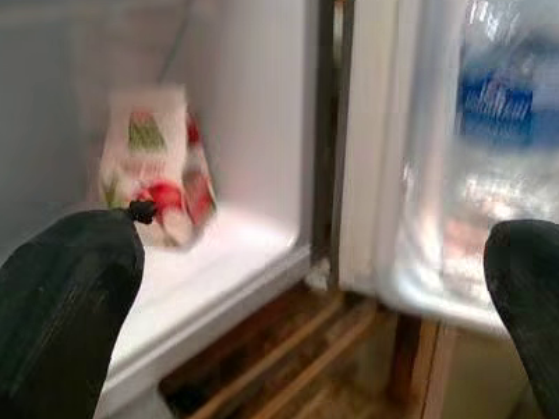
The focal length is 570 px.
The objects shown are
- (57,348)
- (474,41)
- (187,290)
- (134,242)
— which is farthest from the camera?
(187,290)

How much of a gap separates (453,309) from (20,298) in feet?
1.058

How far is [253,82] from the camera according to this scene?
16.06 inches

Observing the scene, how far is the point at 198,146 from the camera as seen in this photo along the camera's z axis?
43.5cm

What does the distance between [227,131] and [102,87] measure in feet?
0.386

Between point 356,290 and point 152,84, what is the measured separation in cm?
23.7

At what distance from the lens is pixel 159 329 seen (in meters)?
0.367

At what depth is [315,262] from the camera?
45.2 centimetres

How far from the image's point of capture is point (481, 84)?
29.7 cm

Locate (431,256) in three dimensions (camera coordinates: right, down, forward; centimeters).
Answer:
(9.6, 3.0, 36.4)

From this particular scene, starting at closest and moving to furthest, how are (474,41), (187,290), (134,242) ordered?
1. (134,242)
2. (474,41)
3. (187,290)

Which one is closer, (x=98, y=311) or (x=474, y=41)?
(x=98, y=311)

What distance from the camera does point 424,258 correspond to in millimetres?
366

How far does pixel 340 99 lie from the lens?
375mm

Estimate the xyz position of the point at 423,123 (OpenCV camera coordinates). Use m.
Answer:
(0.086, -0.052, 0.341)

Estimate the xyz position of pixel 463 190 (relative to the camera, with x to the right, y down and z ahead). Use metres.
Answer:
(0.109, -0.012, 0.338)

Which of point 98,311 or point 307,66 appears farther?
point 307,66

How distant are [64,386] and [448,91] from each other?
30.1cm

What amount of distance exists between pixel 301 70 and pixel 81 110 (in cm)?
20.5

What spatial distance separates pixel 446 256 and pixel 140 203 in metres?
0.219

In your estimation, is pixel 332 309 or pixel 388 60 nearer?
pixel 388 60

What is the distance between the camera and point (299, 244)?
0.443 metres

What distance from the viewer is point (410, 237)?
369 mm
